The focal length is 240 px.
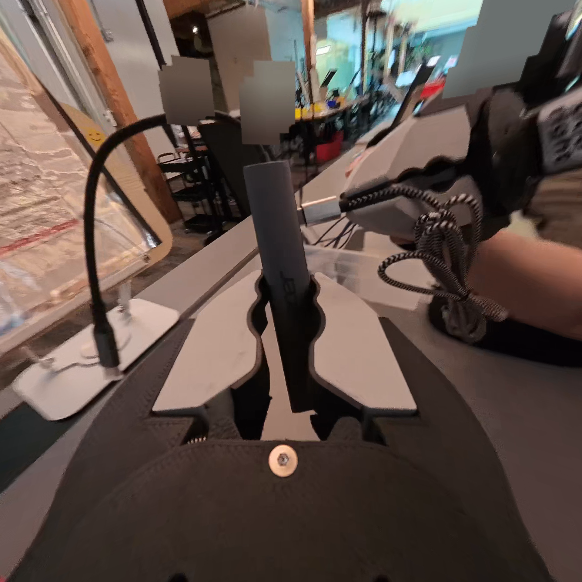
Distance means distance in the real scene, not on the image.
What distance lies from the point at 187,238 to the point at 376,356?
279.0 centimetres

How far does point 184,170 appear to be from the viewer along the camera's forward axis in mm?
2150

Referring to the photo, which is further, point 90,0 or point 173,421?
point 90,0

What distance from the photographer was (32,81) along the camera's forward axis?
0.29 meters

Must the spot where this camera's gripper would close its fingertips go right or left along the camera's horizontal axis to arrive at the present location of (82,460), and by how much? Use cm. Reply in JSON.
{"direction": "left", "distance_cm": 4.5}

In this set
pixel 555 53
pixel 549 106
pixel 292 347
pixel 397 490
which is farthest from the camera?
pixel 555 53

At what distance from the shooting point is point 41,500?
0.860 ft

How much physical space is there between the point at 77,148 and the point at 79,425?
0.37 m

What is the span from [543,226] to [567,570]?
94.97 inches

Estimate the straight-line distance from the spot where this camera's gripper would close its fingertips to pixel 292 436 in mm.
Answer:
220

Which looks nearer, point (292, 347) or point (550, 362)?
point (292, 347)

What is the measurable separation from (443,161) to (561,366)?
13.34 inches

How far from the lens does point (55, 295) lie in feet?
0.97

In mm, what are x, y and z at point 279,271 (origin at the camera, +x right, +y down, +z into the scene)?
(-5, -9, 112)

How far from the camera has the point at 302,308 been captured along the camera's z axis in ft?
0.38

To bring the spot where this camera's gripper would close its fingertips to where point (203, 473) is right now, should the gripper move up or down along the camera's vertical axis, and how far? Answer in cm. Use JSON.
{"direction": "down", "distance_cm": 4.5}

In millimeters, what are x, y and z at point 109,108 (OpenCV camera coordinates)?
(-1702, -1708, 2287)

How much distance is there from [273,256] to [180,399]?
0.07 meters

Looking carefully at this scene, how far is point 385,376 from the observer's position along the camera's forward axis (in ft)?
0.23

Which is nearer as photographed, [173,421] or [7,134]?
[173,421]

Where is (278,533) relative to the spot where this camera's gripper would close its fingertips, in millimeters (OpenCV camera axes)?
(-2, 50, -103)

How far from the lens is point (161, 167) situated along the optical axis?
223.4 centimetres

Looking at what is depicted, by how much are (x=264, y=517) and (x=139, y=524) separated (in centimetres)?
2.1

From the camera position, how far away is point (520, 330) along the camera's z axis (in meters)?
0.31

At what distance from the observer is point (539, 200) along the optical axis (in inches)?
83.44

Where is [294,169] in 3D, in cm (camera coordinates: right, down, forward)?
(5.6, -212.0, 426.4)

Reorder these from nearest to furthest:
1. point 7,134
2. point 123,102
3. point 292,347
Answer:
point 292,347, point 7,134, point 123,102
